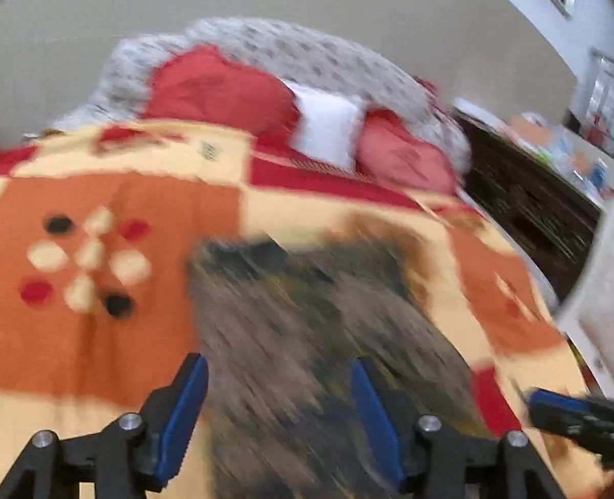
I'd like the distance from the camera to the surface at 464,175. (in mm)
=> Approximately 1321 mm.
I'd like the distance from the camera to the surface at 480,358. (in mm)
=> Approximately 308 mm.
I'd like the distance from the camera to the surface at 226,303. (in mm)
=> Approximately 232 mm.
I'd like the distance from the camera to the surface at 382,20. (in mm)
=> Approximately 1057 mm.
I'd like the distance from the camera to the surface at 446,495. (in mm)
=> Approximately 46 mm.
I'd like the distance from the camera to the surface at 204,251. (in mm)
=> Approximately 271 mm.
